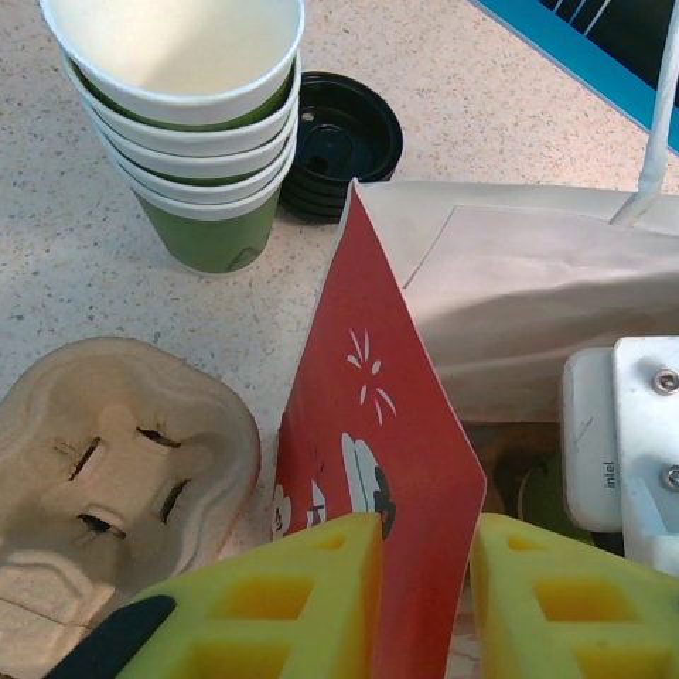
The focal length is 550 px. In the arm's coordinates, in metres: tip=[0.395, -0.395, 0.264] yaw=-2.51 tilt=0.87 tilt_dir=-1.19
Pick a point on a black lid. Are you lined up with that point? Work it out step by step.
Black lid: at (351, 135)
Spot straight below the gripper: (426, 541)
Gap right in the image: about 0.005 m (as if seen from straight overhead; perspective puts the point's pixel left of the landing spot)
Gap up in the image: about 0.255 m
Image right, in the arm's axes = (cos(yaw), sin(yaw)) = (cos(-2.51), sin(-2.51)) = (-0.807, -0.590)
Image up, in the arm's axes = (-sin(yaw), cos(yaw)) = (0.590, -0.807)
Move = gap right * image right + gap up * image up = 0.005 * (-0.807, -0.590) + 0.255 * (0.590, -0.807) = (0.146, -0.209) m
New position = tip + move = (0.395, -0.395) + (0.146, -0.209) = (0.541, -0.604) m
Distance to move = sqrt(0.146^2 + (-0.209)^2) = 0.255 m
Lined up (within 0.02 m)? 0.255 >= 0.02, so no
